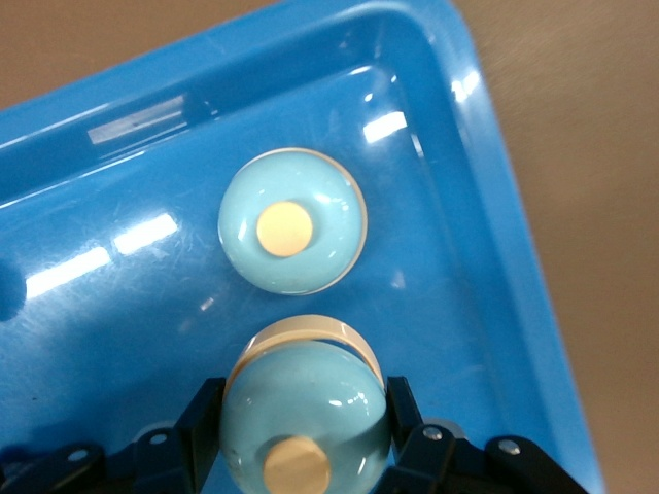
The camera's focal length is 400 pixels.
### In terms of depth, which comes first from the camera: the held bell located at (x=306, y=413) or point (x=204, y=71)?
The held bell located at (x=306, y=413)

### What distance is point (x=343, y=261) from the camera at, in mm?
157mm

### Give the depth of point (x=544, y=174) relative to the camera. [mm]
183mm

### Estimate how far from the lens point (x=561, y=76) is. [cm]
17.7cm

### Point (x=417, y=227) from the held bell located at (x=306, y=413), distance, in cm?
10.2cm

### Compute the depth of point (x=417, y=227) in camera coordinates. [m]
0.186m

